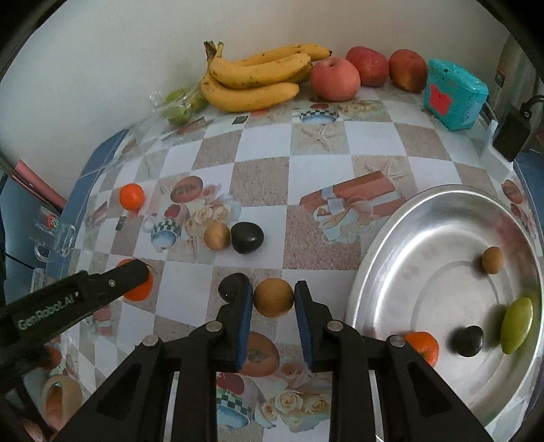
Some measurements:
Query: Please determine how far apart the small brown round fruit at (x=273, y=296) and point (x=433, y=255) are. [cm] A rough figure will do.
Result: It's about 14cm.
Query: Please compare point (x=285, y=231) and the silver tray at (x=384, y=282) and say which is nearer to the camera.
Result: Looks like the silver tray at (x=384, y=282).
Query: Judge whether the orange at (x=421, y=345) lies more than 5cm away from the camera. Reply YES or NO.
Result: YES
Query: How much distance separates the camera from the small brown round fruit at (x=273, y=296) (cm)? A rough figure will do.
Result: The small brown round fruit at (x=273, y=296) sits about 12cm away.
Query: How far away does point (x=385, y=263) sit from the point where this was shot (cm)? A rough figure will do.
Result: About 14cm from the camera.
